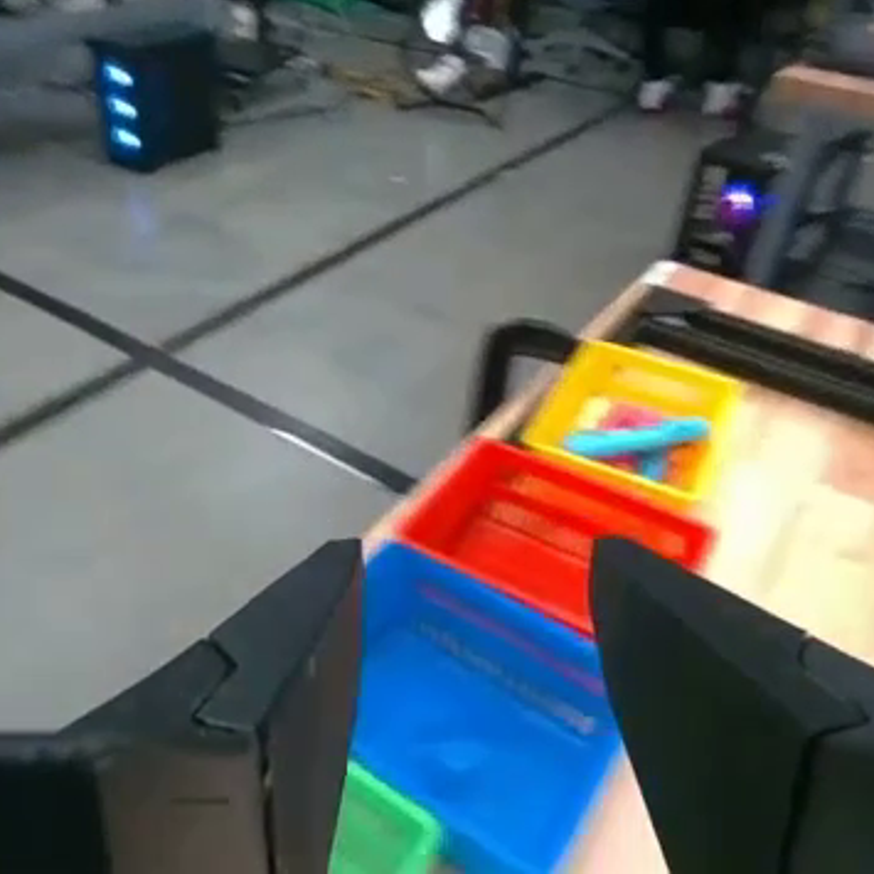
- Approaching the blue bin near (478, 690): gripper up or down in frame?
- Down
- Vertically in the image, from the blue bin near (478, 690) to the red bin near (535, 520): up or down?
- Up
- in the photo, which way should the gripper shift sideways to get out of the way of the red bin near (535, 520)?
- Left
- After the gripper moves 22 in in its pointing direction, are the fingertips short of the point level with the blue bin near (478, 690)? (Y/N)
- N
